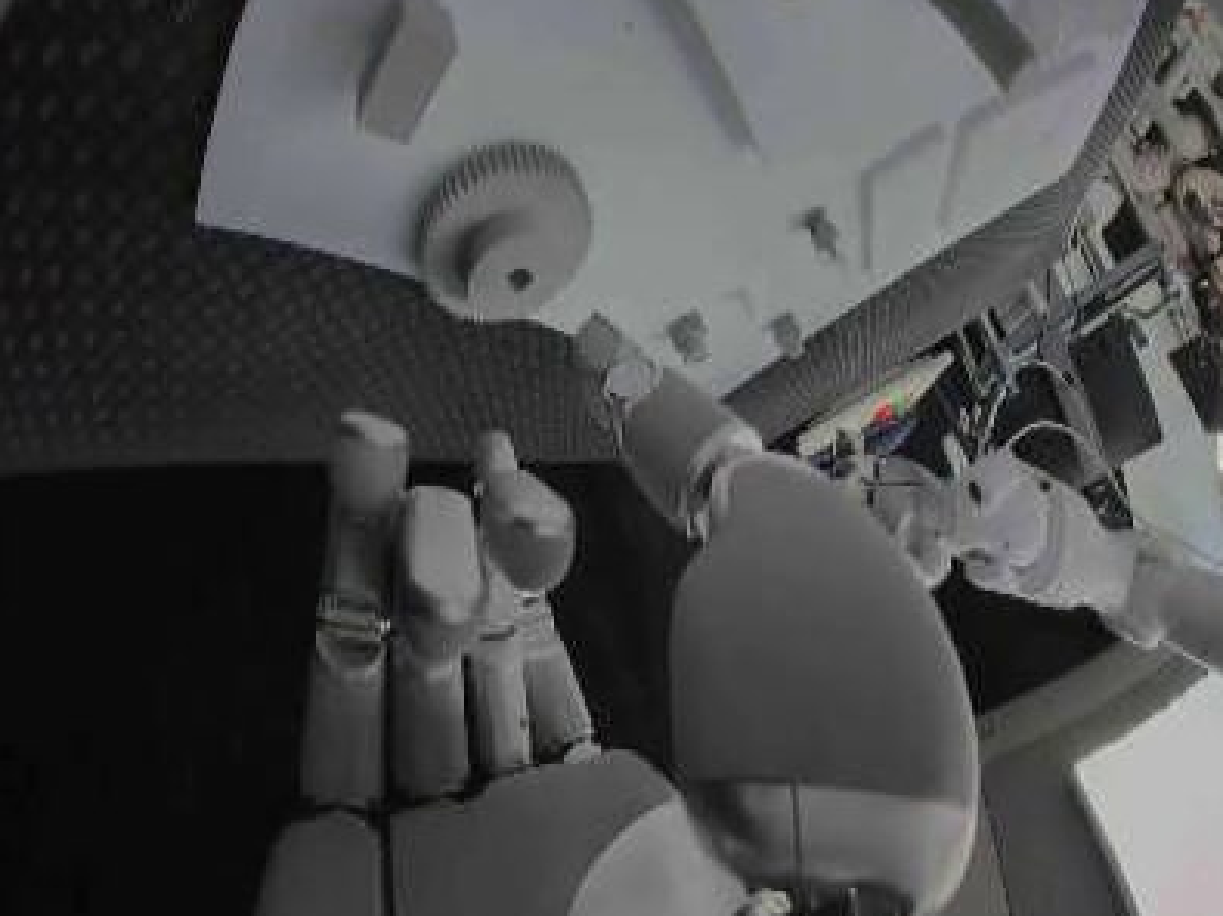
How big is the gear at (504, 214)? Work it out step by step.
Real size ~ 4.8 cm
Opposite edges: (504, 146), (504, 320)
Size in pixels = 320 - 146 = 174 px
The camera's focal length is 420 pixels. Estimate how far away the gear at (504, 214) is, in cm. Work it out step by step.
Depth = focal length * real size / size in pixels = 420 * 4.8 / 174 = 11.6 cm
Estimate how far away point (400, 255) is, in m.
0.122
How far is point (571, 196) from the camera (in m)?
0.117
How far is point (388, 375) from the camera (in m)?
0.177
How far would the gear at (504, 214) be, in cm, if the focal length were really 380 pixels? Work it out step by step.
Depth = focal length * real size / size in pixels = 380 * 4.8 / 174 = 10.5 cm
